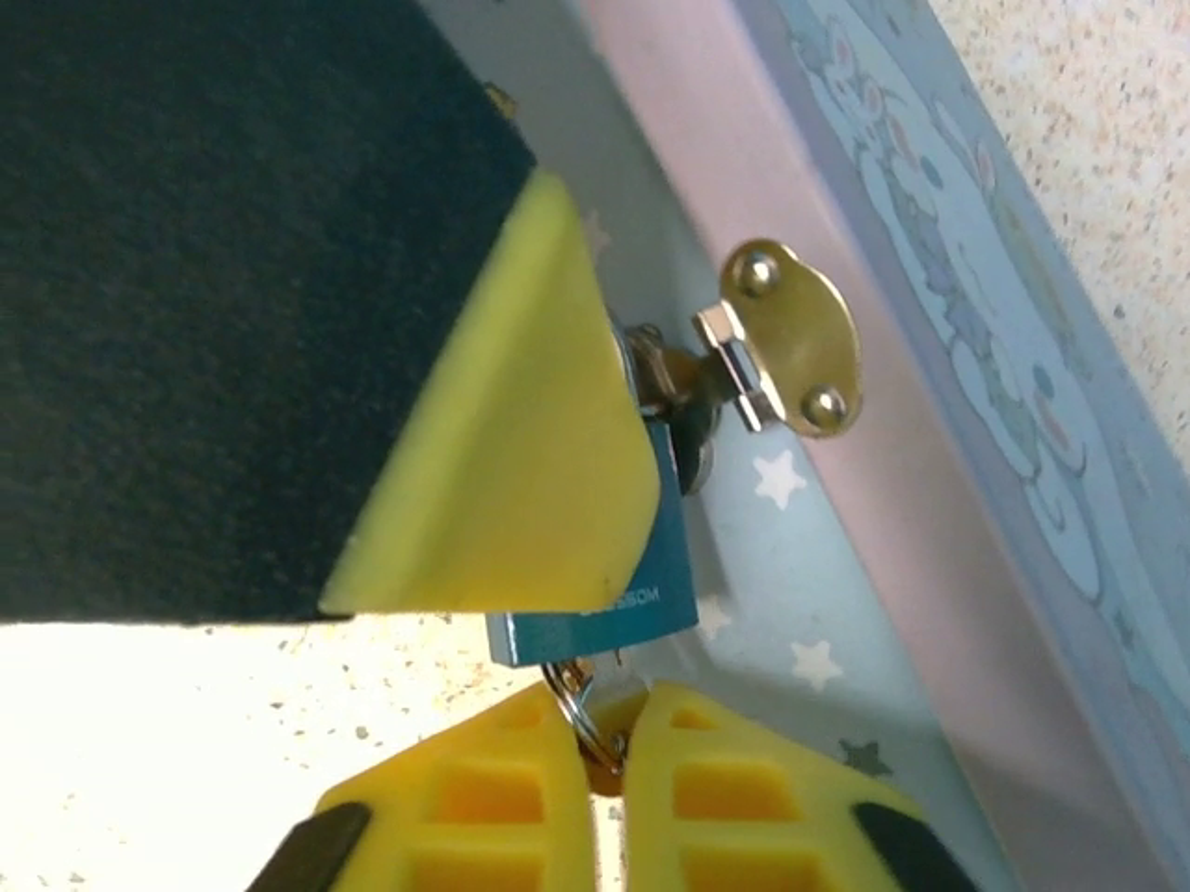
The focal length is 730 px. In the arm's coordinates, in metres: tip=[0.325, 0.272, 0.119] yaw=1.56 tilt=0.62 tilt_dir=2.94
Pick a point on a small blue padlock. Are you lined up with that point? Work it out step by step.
Small blue padlock: at (659, 604)
Going straight down, the gripper lands at: (552, 637)
Offset right in the image: about 0.004 m
Offset up in the image: about 0.016 m
Image right, in the arm's axes = (cos(yaw), sin(yaw)) = (cos(1.56), sin(1.56)) = (0.011, 1.000)
Image up, in the arm's axes = (-sin(yaw), cos(yaw)) = (-1.000, 0.011)
Move = offset right * image right + offset up * image up = 0.004 * (0.011, 1.000) + 0.016 * (-1.000, 0.011) = (-0.016, 0.004) m
Target = tip + move = (0.325, 0.272) + (-0.016, 0.004) = (0.309, 0.276) m
Length of the move = sqrt((-0.016)^2 + 0.004^2) = 0.016 m
Lined up (within 0.02 m)? 0.016 < 0.02, so yes
